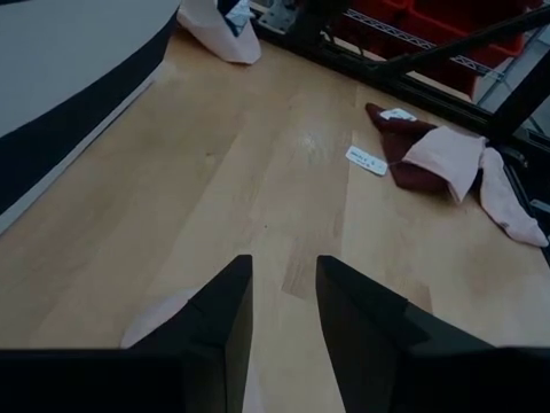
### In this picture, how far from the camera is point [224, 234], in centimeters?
29.0

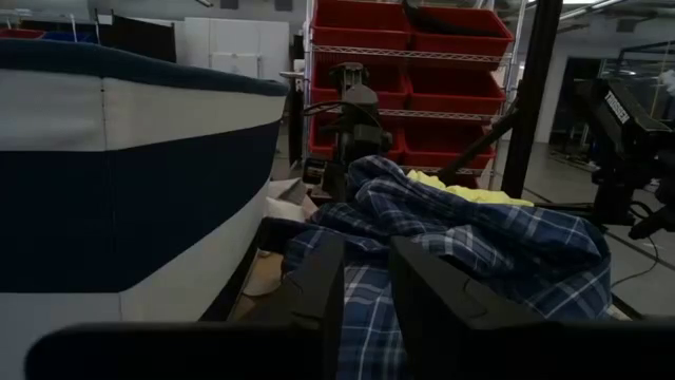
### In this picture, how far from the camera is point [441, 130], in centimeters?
235.8

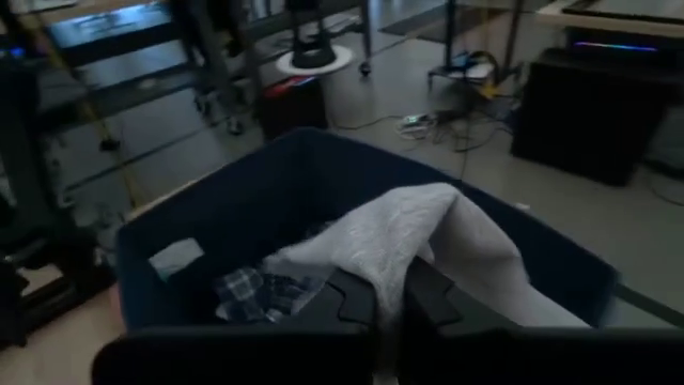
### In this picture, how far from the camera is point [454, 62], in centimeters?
263.9

